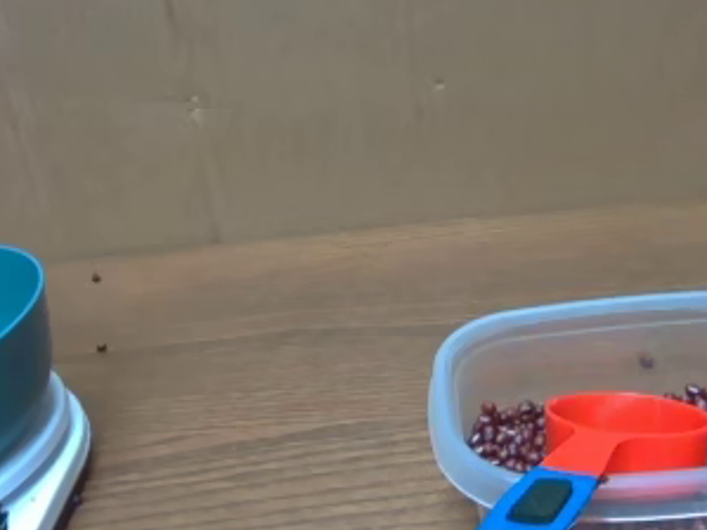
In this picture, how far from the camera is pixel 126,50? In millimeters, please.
586
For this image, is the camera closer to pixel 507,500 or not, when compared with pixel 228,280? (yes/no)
Yes
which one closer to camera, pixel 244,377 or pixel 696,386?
pixel 696,386
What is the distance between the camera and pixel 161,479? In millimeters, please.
391
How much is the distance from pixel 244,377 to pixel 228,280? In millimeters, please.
135
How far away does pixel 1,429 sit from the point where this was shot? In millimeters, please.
342
